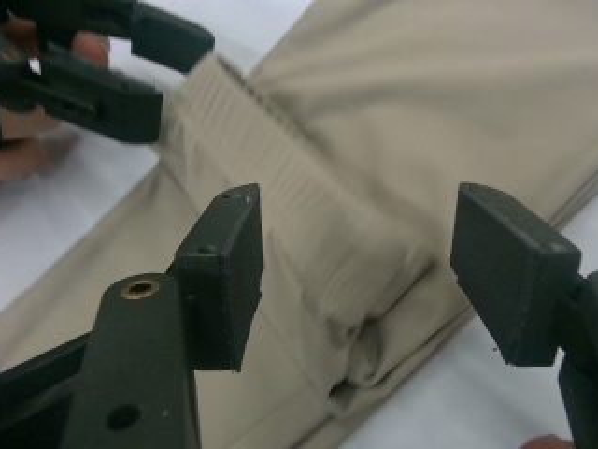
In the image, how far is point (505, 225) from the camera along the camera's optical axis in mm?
78

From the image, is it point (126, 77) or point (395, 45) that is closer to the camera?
point (126, 77)

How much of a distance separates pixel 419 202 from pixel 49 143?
0.761 ft

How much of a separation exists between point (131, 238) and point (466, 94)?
0.527 ft

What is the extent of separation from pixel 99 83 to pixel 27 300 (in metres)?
0.111

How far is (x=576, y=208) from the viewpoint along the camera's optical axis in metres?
0.129

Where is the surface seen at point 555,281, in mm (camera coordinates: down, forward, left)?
(10, 70, -46)

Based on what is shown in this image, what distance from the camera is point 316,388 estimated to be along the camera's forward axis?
0.121 metres

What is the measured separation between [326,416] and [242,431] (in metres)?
0.034

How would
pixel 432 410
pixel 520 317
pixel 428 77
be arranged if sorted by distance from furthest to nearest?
pixel 428 77
pixel 432 410
pixel 520 317

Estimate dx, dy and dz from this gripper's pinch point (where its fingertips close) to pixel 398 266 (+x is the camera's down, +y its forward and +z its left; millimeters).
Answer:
(6, 10, -13)

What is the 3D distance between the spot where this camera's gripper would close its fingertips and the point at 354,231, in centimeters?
1.0

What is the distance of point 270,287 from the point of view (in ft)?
0.486

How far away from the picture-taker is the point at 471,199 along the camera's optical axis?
9.0 centimetres

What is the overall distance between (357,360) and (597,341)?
70 mm

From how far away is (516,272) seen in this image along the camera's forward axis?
0.074m

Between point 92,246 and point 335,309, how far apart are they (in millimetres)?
134

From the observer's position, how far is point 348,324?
0.388ft

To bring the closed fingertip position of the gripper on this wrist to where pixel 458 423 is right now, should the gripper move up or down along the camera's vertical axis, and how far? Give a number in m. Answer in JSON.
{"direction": "down", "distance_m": 0.050}

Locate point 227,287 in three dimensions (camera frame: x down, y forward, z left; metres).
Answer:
(0.011, 0.076, 0.013)

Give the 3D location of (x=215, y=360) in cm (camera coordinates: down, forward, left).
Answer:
(2.6, 7.9, 1.6)

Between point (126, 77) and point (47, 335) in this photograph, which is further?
point (47, 335)

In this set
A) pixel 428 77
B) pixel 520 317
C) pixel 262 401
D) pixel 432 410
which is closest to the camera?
pixel 520 317

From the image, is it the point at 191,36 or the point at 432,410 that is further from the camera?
the point at 191,36

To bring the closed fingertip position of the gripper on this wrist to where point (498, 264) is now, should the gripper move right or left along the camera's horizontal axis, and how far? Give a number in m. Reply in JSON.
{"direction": "right", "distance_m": 0.023}

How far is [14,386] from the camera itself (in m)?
0.064

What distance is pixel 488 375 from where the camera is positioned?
0.116 metres
